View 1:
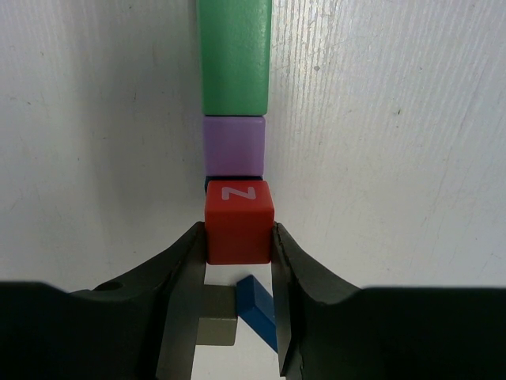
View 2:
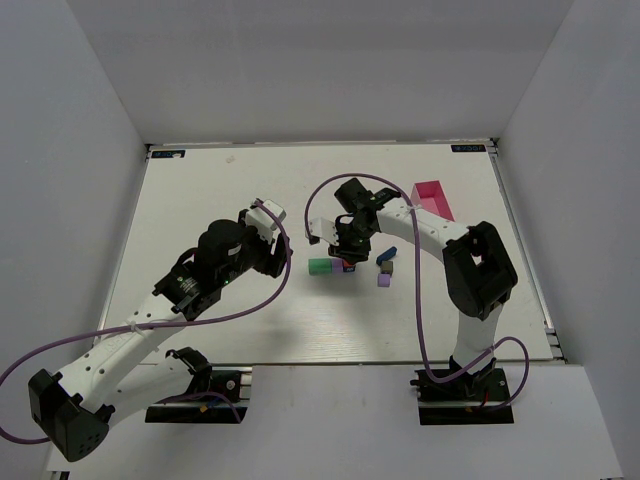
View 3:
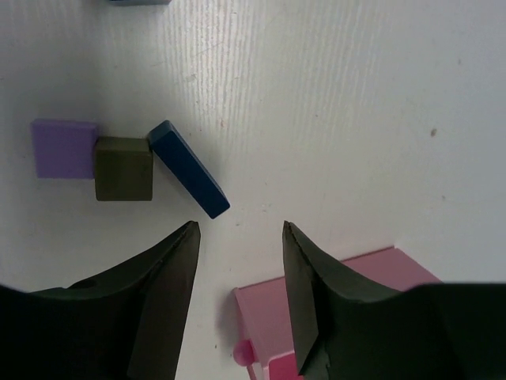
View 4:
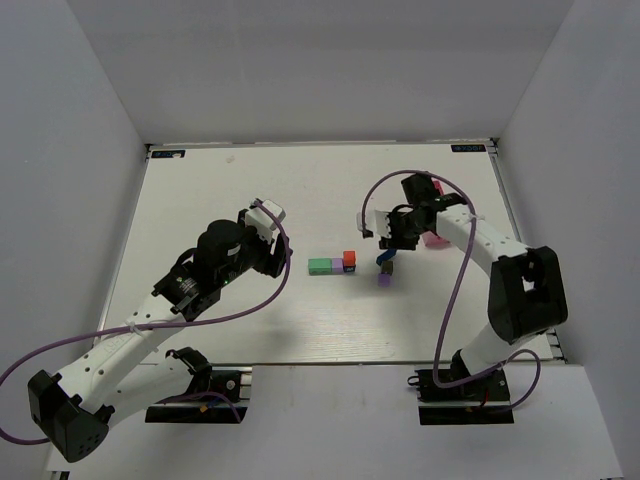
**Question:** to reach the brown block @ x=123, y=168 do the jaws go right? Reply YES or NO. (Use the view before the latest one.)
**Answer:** NO

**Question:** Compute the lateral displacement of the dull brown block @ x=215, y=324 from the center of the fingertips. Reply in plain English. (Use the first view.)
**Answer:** 0.7 inches left to line up with the dull brown block @ x=215, y=324.

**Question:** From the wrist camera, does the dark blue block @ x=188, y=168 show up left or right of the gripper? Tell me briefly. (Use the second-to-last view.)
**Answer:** Left.

